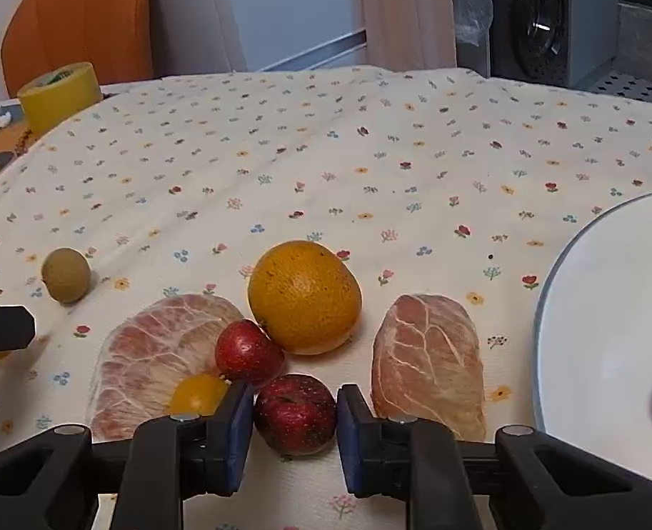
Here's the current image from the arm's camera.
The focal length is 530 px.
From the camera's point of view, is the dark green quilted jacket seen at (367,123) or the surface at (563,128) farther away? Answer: Not in view
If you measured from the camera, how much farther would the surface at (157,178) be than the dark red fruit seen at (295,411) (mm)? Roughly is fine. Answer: 199mm
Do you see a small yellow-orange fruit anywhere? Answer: Yes
